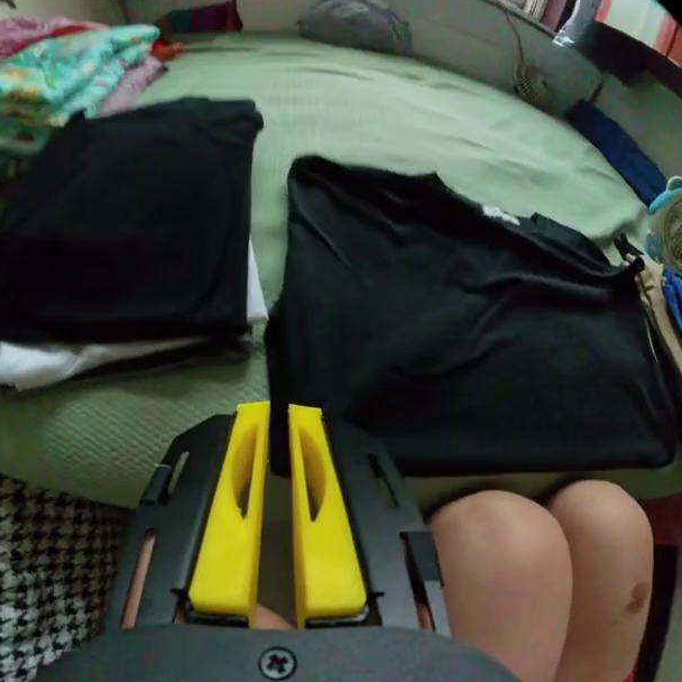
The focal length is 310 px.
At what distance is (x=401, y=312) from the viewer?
1.331ft

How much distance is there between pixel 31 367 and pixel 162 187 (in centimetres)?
27.0

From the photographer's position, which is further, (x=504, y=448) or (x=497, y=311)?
(x=497, y=311)

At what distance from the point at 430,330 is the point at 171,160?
1.355ft

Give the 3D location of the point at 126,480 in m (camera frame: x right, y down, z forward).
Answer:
(-0.243, 0.148, 0.274)

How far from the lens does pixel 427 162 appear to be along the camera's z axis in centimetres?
60.4

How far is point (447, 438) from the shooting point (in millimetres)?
346

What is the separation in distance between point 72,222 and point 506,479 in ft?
2.061

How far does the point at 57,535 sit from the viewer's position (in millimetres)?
342

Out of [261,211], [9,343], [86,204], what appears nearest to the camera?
[9,343]

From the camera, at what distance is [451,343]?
1.316 feet

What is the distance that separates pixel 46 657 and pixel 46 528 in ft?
0.866

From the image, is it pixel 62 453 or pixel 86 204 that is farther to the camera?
pixel 86 204

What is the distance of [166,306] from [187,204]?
14.6cm

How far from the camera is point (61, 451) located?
0.833 feet

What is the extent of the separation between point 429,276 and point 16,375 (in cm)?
52.6

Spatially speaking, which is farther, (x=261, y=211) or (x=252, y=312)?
(x=261, y=211)

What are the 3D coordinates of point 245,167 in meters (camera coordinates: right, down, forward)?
(-0.121, -0.250, 0.406)

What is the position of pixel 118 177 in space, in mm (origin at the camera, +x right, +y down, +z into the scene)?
(-276, -241, 334)

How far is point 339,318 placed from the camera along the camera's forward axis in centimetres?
38.3

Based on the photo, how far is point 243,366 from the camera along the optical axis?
13.25 inches

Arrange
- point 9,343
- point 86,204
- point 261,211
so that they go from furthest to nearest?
1. point 261,211
2. point 86,204
3. point 9,343

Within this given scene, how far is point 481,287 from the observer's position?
460 mm
